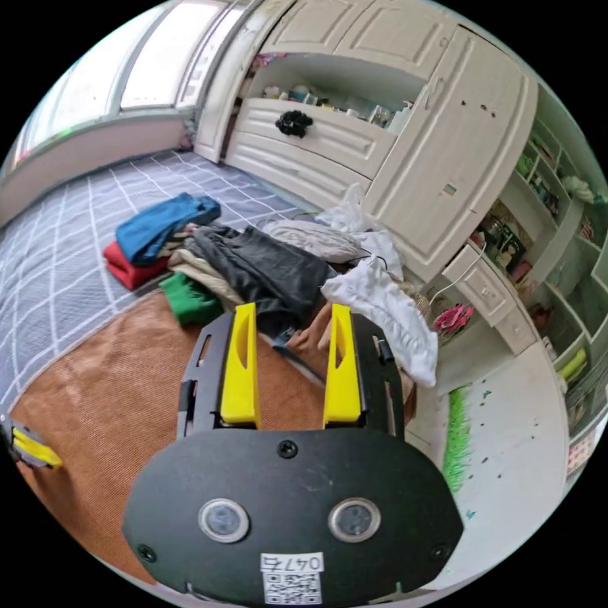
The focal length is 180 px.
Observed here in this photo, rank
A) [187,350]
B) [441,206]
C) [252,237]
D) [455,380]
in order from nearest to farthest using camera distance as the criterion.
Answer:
[187,350] < [252,237] < [441,206] < [455,380]

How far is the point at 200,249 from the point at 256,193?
607 millimetres

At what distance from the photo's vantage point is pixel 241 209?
67.3 centimetres

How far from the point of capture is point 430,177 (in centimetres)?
51.6

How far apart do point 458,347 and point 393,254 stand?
3.604ft

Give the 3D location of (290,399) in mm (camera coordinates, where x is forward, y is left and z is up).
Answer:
(316, 25, -178)

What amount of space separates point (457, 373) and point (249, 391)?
1.513 meters

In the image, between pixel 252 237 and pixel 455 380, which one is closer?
pixel 252 237

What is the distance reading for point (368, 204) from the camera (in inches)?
27.12

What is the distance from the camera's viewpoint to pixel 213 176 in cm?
80.6

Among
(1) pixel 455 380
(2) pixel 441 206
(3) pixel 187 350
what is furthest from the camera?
(1) pixel 455 380

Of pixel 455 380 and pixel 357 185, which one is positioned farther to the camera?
pixel 455 380

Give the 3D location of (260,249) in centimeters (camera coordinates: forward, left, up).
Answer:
(41.4, 10.1, 12.9)

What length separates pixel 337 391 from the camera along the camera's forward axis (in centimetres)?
6.6

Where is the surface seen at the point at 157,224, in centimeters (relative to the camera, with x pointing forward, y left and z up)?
(36.4, 38.0, 21.1)

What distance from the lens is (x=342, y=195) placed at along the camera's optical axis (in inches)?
28.25

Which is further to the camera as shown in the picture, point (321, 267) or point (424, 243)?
point (424, 243)

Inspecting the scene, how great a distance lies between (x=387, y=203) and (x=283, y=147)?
0.556m

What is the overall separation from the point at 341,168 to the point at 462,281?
2.305 ft

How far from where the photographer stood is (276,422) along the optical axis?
10.99 inches

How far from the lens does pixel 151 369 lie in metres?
0.251

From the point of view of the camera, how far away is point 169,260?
363mm

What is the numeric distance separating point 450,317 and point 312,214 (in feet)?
2.447
